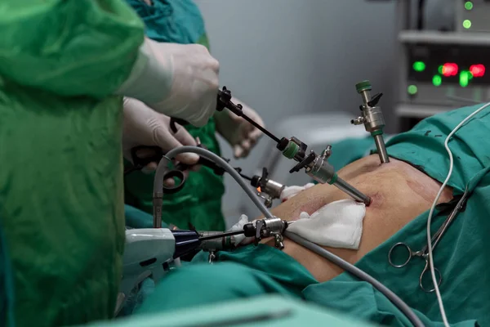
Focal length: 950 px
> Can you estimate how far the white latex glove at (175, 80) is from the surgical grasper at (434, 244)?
Close to 36.9 centimetres.
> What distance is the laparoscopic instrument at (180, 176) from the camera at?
132.7 centimetres or so.
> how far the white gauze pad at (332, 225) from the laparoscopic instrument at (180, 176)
Looks like 27.6 centimetres.
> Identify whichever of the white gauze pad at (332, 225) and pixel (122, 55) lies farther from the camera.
The more distant is the white gauze pad at (332, 225).
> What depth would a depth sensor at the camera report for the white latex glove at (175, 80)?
The camera is 103.5 centimetres from the white latex glove at (175, 80).
